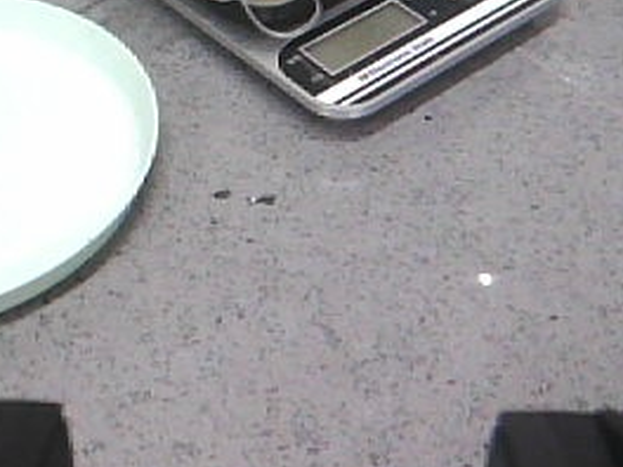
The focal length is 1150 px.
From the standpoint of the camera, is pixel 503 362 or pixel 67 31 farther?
pixel 67 31

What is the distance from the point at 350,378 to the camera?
0.381 m

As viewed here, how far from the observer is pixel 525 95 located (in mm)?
484

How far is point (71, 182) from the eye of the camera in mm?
435

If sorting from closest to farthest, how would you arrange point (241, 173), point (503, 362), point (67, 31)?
point (503, 362), point (241, 173), point (67, 31)

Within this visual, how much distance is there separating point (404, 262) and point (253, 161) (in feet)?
0.253

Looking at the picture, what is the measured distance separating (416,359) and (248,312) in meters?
0.060

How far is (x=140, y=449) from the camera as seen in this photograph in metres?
0.361

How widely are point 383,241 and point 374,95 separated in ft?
0.204

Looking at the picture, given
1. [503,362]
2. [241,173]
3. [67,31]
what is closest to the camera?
[503,362]

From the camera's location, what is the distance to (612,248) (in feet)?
1.389

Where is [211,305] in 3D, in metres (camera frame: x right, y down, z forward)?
(-0.035, 0.025, 0.401)

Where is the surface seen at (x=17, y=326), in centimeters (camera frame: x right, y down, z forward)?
(-10.0, 3.2, 39.4)

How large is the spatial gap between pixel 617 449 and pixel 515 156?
1.179 feet

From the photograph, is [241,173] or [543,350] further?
[241,173]

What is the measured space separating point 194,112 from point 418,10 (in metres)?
0.105

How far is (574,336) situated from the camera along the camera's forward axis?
15.54 inches

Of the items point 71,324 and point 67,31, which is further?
point 67,31

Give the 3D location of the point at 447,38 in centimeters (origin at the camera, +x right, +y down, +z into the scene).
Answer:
(5.6, -8.0, 47.6)

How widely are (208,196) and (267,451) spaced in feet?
0.378

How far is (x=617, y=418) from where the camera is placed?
109mm

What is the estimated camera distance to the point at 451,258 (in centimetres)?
41.9

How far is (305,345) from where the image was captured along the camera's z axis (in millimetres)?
390
